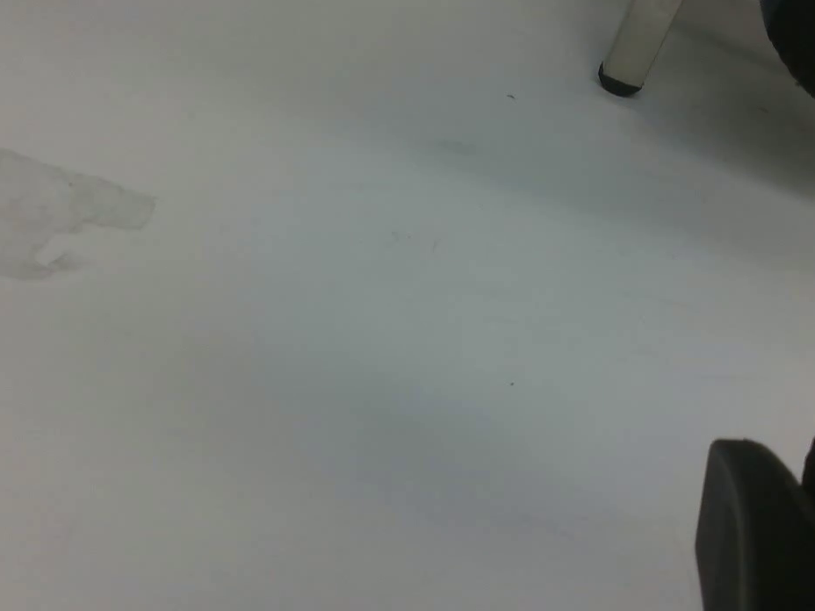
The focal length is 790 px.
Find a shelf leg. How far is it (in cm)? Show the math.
Pixel: (643, 32)
Endpoints: (620, 22), (663, 42)
Size in the image = sqrt((663 - 620)^2 + (42 - 22)^2) = 47 px
Actual size ≈ 2.2 cm
Depth = focal length * actual size / size in the image = 790 * 2.2 / 47 = 37.0 cm
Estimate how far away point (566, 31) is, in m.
0.423
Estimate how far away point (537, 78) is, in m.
0.383
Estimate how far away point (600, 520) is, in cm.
23.4
